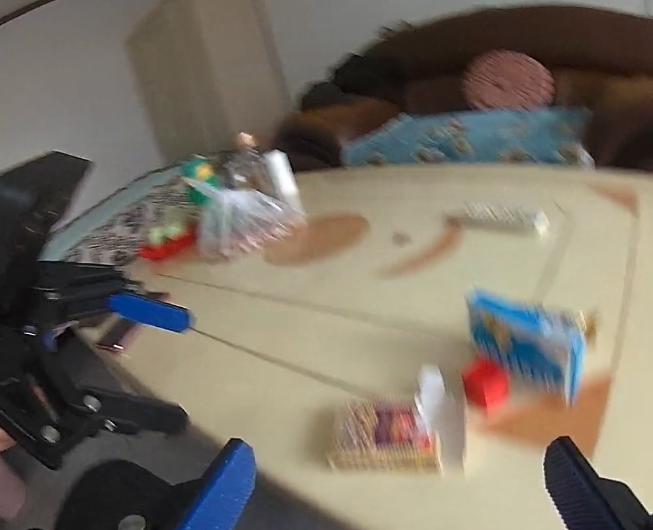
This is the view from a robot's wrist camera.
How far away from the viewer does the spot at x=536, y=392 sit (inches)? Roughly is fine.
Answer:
12
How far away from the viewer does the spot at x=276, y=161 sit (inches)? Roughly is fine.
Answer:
40
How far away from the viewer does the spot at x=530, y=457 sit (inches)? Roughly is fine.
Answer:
10
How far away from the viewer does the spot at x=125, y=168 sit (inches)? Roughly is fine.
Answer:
131
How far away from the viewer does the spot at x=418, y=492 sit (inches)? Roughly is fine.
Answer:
10
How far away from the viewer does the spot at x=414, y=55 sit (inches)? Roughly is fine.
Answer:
70
